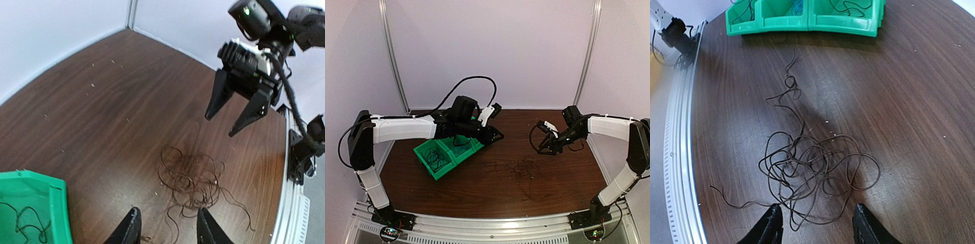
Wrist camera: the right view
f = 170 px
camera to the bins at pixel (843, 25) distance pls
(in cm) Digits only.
25.0

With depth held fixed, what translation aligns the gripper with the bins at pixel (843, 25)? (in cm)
4.4 right, 13.0 up

